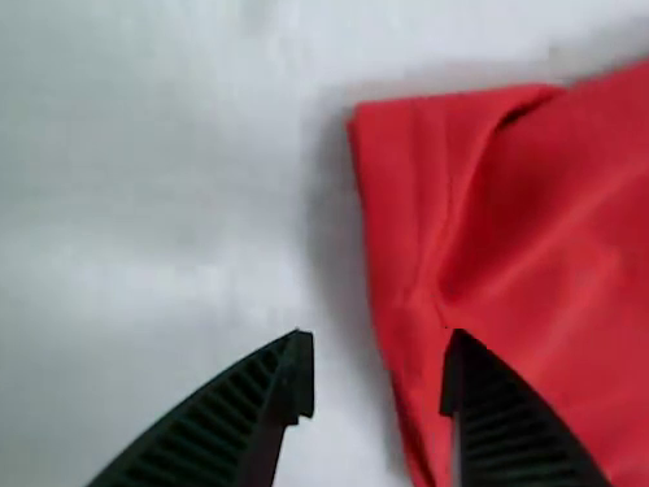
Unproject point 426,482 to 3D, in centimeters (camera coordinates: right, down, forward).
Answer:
(3.3, 7.7, 18.6)

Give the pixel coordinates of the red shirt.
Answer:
[575,253]

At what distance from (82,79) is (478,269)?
10.0 centimetres

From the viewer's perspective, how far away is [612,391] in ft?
0.573

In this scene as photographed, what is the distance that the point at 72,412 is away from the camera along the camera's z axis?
16.9 centimetres

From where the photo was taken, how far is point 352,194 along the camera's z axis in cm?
13.9

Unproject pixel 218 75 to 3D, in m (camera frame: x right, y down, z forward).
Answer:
(-0.022, -0.035, 0.124)

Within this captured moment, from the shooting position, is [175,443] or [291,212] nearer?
[175,443]

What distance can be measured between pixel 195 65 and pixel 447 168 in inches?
2.31

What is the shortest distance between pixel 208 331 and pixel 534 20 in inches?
4.23

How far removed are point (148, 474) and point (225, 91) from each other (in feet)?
0.252

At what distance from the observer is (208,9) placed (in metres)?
0.118

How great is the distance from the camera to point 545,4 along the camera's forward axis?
12.0 centimetres

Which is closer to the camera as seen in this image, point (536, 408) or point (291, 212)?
point (536, 408)

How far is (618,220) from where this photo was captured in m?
0.146

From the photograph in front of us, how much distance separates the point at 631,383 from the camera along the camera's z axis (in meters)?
0.174

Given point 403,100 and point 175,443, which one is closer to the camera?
point 175,443

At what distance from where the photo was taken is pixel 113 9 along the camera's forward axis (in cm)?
11.7
